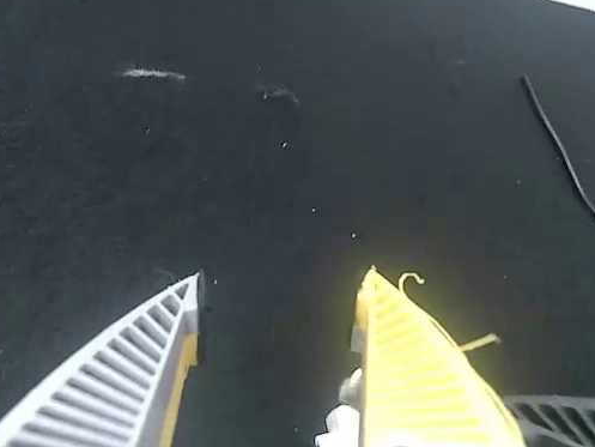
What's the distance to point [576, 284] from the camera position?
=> About 300 mm from the camera.
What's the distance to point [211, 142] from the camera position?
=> About 279 mm from the camera.
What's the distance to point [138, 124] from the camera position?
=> About 270 mm from the camera.
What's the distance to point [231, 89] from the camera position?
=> About 303 mm from the camera.
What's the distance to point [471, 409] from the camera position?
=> About 85 mm from the camera.
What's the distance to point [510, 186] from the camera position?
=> About 327 mm from the camera.
